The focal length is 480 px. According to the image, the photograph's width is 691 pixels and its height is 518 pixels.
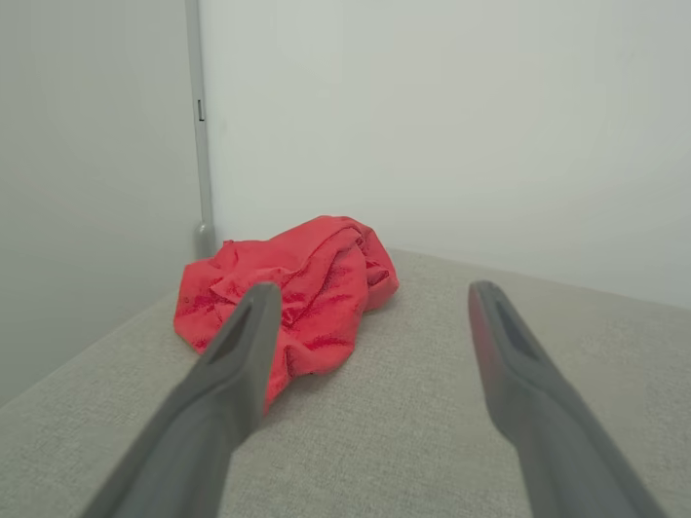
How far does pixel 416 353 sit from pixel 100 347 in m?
0.254

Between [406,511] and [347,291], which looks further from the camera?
[347,291]

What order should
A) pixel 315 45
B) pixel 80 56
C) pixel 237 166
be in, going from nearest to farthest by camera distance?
pixel 80 56 < pixel 315 45 < pixel 237 166

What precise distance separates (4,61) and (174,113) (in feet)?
0.892

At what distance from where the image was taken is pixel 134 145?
0.734 metres

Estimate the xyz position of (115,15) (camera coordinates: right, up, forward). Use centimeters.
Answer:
(-30.7, 32.7, 65.9)

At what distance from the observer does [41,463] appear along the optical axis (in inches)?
11.56

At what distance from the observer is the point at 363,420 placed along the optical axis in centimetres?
30.4

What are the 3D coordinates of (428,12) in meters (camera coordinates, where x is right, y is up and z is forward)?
(0.115, 0.345, 0.656)

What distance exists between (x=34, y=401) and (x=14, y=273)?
12.52 inches

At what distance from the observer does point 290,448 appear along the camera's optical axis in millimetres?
287

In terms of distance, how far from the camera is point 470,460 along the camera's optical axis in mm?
274

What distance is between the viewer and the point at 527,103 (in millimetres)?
645

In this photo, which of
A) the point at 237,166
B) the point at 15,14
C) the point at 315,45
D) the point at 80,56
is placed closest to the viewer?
the point at 15,14

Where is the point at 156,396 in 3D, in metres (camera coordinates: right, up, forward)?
(-0.127, -0.093, 0.331)

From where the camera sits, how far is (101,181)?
2.281ft

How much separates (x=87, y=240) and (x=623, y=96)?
75.3 centimetres

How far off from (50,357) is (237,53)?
533mm

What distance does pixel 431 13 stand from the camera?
0.654 metres

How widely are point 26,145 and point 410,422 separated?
0.556 metres

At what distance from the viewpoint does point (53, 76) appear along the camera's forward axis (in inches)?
23.55

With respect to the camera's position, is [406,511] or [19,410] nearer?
[406,511]
